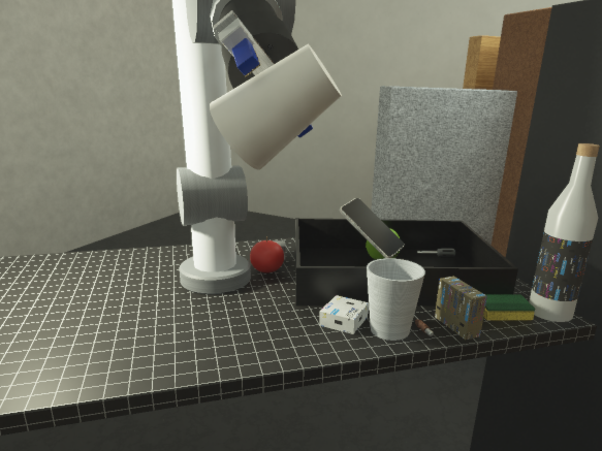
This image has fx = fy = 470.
So how much further back is the phone at [372, 227] than the sponge at [508, 308], then? A rough figure will do.
Answer:
198 mm.
Quick check: how far is the phone at [372, 227] from the bottle at [566, 243]? A rough figure will do.
Answer:
371 mm.
Work out how far the point at [299, 219] is from the camera's viewpoint. A rough figure will do.
Answer:
1093 mm.
Depth estimate for the bottle at [566, 243], please. A rough figure will do.
Answer:
747 mm.
How far from the camera would you say the cup at [392, 296] is? A rough figure will do.
Answer:
692 mm.
What depth does the camera see the point at [222, 185] at? A rough figure will do.
Answer:
843 mm.
Quick check: how far is the cup at [392, 296] from the sponge at [508, 308]? A rough figure will do.
Answer:
241 mm.
Is the point at [479, 319] further away from the camera than the point at [276, 86]?
Answer:
Yes.
